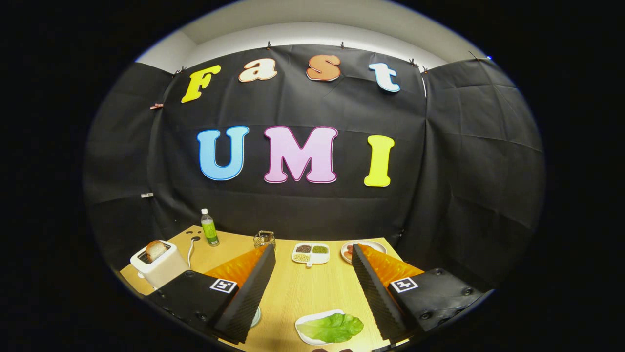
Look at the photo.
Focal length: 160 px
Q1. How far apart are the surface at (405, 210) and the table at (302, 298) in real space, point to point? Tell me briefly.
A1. That's roughly 811 mm.

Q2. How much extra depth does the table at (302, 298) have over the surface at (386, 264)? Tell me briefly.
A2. Looks like 257 mm.

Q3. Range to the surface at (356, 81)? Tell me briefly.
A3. The depth is 710 mm.

